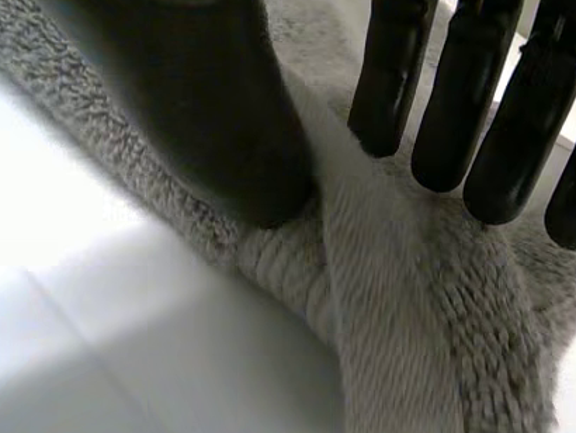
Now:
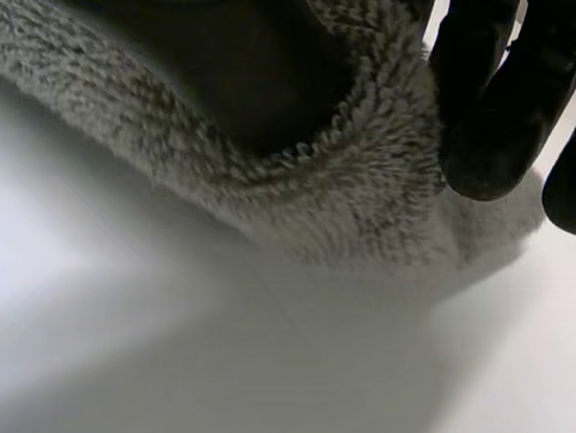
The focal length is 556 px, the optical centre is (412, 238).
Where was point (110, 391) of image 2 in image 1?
out of view
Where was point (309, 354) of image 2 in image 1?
[106, 373]
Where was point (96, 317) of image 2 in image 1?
out of view
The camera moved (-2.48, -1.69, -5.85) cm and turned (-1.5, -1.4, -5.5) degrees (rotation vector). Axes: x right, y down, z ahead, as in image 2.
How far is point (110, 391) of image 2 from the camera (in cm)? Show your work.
Same point in image 1: out of view, so can't triangulate
Depth ≈ 12.5 cm
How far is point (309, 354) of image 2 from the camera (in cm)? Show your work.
Same point in image 1: (106, 373)
Lens distortion: small
Without the rotation = (106, 373) rotated by (1.5, 1.4, 5.5) degrees = (114, 327)
Shift in x = 114 − 309 = -195 px
Pixels from centre = 114 − 412 = -298 px
Depth = (focal length × move right − pixels from centre × move ahead) ÷ shift = (556 × (-2.48) − (-298) × (-5.85)) ÷ (-195) = (-1378.88 − 1743.3) ÷ (-195) = -3122.18 ÷ (-195) = 16.0 cm
